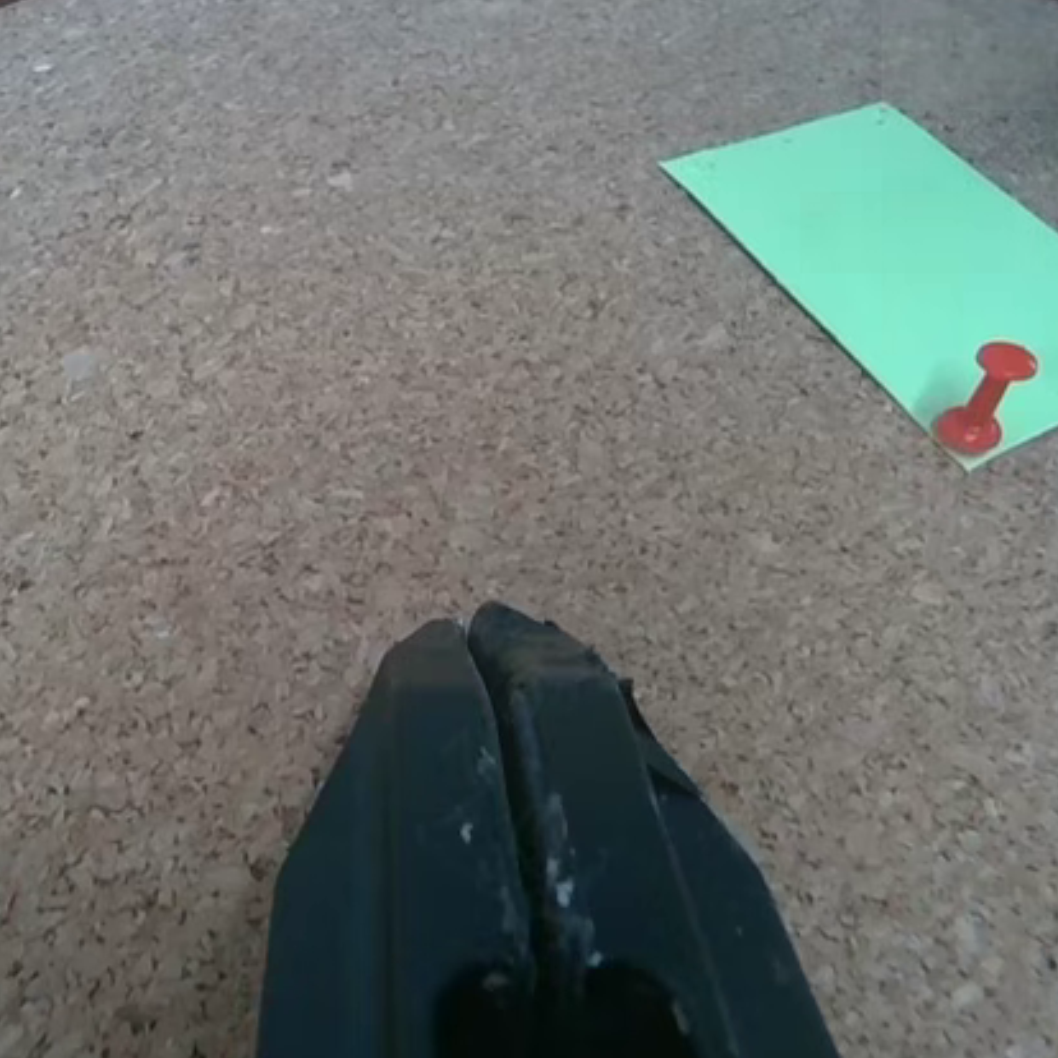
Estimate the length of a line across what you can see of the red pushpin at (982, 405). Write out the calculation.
Actual size ≈ 1.4 cm
Opposite edges: (955, 450), (1020, 346)
Size in pixels = √((1020 - 955)² + (450 - 346)²) = 123 px
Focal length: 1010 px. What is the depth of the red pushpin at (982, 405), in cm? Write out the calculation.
Depth = focal length × actual size / size in pixels = 1010 × 1.4 / 123 = 11.5 cm
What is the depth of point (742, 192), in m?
0.160
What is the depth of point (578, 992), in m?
0.057
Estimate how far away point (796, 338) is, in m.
0.140
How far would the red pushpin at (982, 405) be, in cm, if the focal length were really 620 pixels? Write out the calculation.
Depth = focal length × actual size / size in pixels = 620 × 1.4 / 123 = 7.1 cm
